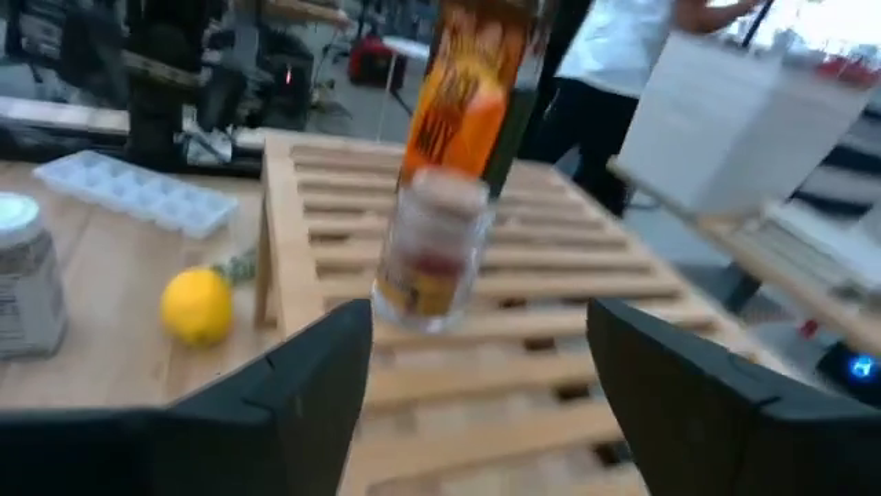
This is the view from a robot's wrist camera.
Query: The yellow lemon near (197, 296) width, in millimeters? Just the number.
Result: 50
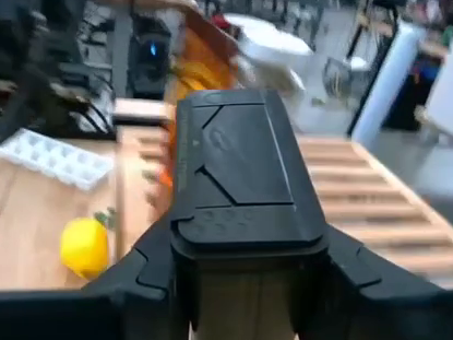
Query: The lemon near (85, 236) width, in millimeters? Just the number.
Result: 48
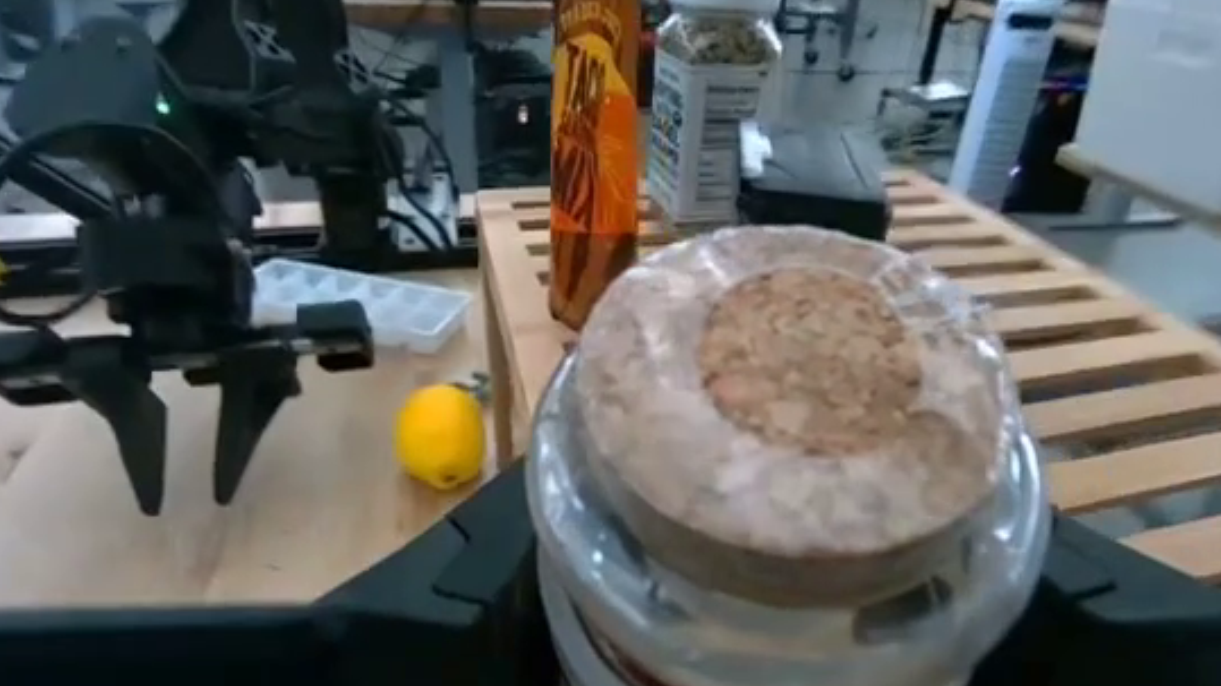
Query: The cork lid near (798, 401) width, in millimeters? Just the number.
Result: 34
